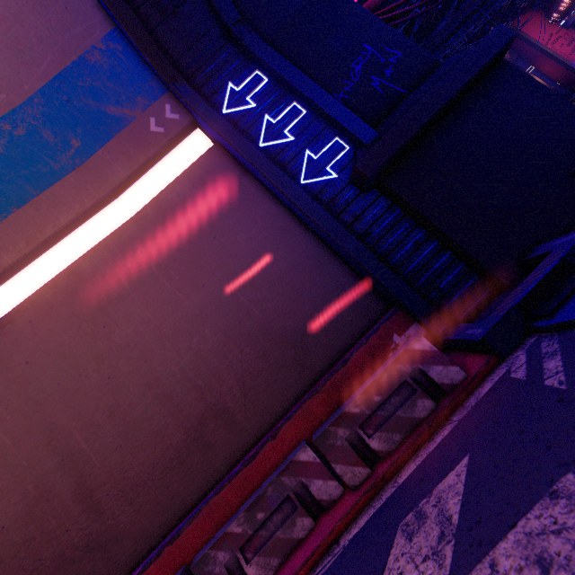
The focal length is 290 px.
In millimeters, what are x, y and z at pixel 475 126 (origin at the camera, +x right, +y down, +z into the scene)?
(4033, -3455, 6160)

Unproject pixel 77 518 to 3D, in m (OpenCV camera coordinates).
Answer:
(-4.26, 4.70, 5.84)

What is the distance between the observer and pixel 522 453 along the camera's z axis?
2764 millimetres

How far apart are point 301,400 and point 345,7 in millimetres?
9874

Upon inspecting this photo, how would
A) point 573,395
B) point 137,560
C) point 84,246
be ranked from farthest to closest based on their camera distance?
1. point 84,246
2. point 137,560
3. point 573,395

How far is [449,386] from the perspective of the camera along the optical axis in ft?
14.4

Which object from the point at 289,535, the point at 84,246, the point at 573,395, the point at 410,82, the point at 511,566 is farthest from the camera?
the point at 84,246

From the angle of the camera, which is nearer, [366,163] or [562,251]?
[562,251]

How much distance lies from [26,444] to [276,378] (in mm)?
5530

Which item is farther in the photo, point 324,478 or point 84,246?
point 84,246

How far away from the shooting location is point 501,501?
2541 mm

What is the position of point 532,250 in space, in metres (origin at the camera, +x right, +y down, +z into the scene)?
(4.70, -0.72, 5.52)

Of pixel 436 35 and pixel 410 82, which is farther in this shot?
pixel 436 35

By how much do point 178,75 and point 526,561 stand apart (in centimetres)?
991

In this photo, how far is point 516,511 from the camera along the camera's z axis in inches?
93.6

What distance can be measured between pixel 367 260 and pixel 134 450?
21.4ft

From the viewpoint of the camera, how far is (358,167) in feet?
19.8

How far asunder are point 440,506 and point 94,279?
8.08 m

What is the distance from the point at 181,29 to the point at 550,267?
935cm

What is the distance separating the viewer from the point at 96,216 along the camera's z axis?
7.86 metres

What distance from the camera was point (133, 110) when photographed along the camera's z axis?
7387mm

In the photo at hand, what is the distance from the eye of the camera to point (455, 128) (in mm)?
6207

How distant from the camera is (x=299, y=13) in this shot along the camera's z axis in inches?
300
